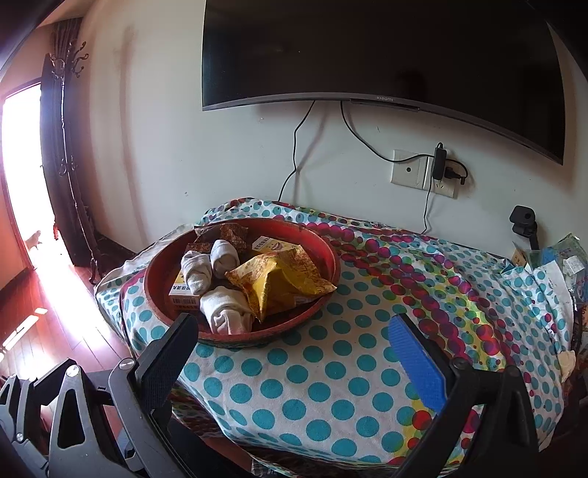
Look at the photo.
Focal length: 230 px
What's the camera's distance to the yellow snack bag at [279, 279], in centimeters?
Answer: The distance from the camera to the yellow snack bag at [279, 279] is 28.3 cm.
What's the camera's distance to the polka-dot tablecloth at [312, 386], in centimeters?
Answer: The distance from the camera to the polka-dot tablecloth at [312, 386] is 21.4 cm.
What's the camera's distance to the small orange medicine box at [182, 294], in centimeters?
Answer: The distance from the camera to the small orange medicine box at [182, 294] is 28.8 cm.
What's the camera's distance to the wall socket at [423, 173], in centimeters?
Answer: The distance from the camera to the wall socket at [423, 173] is 45.5 cm.
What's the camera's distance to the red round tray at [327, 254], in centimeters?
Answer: The distance from the camera to the red round tray at [327, 254] is 39.5 cm.
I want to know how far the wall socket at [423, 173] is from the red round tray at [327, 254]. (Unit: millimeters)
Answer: The distance separating the wall socket at [423, 173] and the red round tray at [327, 254] is roughly 321 mm.
